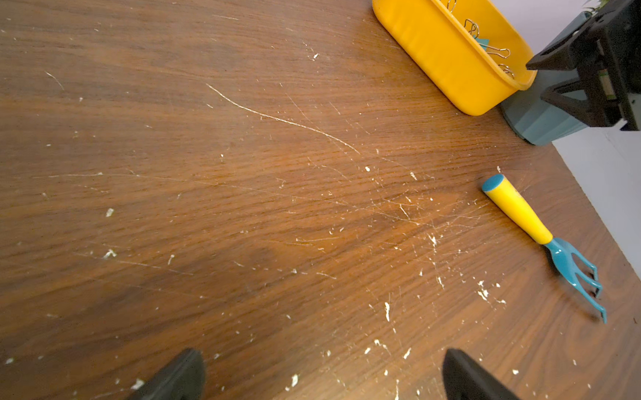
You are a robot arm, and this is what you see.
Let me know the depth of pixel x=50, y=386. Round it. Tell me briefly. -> Looking through the camera, pixel x=50, y=386 is about 11 centimetres away.
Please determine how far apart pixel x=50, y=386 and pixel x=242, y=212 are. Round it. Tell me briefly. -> Going straight from pixel x=50, y=386 to pixel x=242, y=212 covers 12 centimetres.
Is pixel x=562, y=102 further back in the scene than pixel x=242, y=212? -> Yes
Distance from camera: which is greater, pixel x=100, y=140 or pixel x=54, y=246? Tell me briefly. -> Measured from the camera, the farther of pixel x=100, y=140 and pixel x=54, y=246 is pixel x=100, y=140.
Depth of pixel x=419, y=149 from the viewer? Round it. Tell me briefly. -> Measured from the camera, pixel x=419, y=149 is 29 centimetres away.
